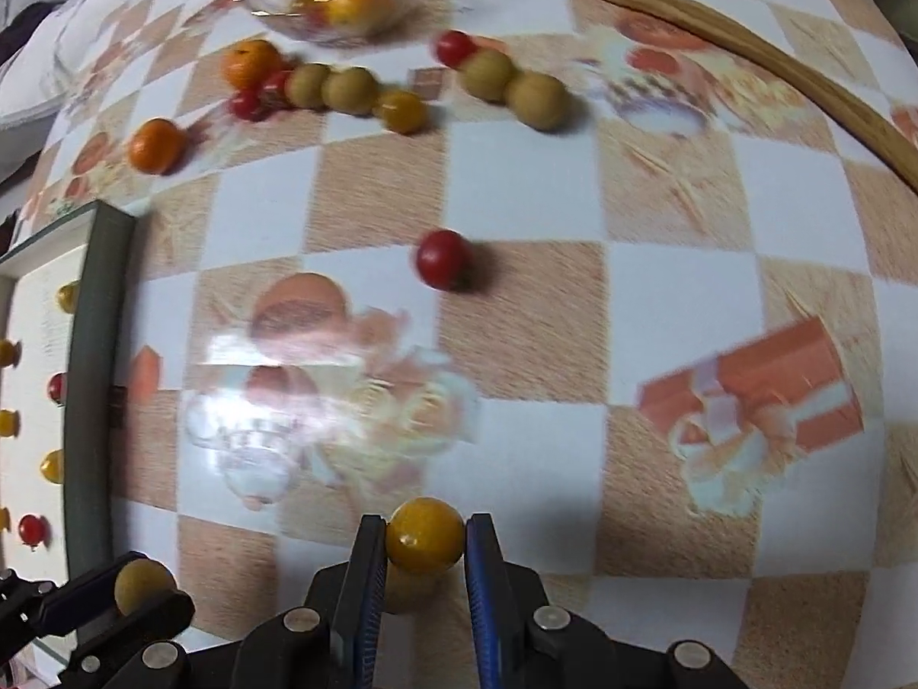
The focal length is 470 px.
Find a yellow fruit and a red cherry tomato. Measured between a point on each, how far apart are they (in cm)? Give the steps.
Yellow fruit: at (423, 537), depth ≈ 11.4 cm
Red cherry tomato: at (444, 255), depth ≈ 16.5 cm
Difference in the image plane ≈ 8.9 cm
Depth difference = 16.5 - 11.4 = 5.1 cm
Total distance = sqrt(difference in the image plane^2 + depth difference^2) = sqrt(8.9^2 + 5.1^2) = 10.3 cm
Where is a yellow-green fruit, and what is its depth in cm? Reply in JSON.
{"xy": [139, 578], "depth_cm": 14.4}
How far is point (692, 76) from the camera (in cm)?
15.5
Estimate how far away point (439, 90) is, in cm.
19.1
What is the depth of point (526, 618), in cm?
8.2
